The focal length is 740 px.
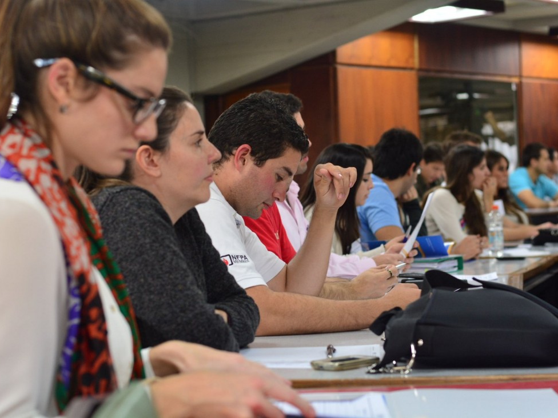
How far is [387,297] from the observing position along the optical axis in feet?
6.63

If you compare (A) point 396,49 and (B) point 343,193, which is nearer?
(B) point 343,193

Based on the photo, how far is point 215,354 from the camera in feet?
3.83

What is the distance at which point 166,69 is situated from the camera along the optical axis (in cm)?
114

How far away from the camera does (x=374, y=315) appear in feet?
6.36

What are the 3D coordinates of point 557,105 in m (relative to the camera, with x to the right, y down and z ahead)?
(3.99, -1.48, 10.59)

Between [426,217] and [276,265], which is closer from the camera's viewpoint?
[276,265]

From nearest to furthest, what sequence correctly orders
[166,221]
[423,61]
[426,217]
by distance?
[166,221]
[426,217]
[423,61]

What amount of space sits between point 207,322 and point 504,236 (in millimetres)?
4219

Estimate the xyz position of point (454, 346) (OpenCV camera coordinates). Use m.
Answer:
(0.34, 0.27, 1.44)

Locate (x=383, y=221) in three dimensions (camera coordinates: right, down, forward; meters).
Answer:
(0.59, 0.07, 4.18)

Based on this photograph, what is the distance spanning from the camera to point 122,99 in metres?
1.03

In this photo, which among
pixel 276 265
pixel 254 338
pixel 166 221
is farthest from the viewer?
pixel 276 265

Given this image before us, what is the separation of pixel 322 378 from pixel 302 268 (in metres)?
1.01

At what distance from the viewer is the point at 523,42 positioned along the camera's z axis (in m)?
9.95

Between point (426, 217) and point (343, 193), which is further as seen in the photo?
point (426, 217)

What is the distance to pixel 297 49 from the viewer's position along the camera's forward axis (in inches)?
266

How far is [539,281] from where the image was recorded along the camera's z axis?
13.1 ft

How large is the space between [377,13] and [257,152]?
4.48m

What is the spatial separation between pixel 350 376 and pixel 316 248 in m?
1.04

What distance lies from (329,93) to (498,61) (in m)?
3.37

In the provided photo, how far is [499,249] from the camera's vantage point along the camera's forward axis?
4521 millimetres

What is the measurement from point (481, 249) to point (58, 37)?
3.51m
